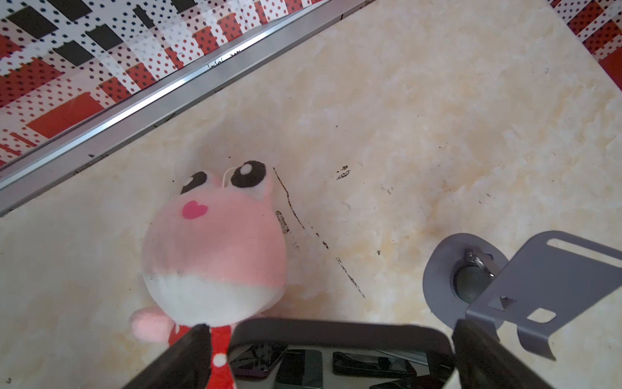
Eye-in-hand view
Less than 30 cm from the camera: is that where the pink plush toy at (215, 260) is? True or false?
True
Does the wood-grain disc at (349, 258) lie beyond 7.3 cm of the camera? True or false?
Not in the image
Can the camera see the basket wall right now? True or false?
False
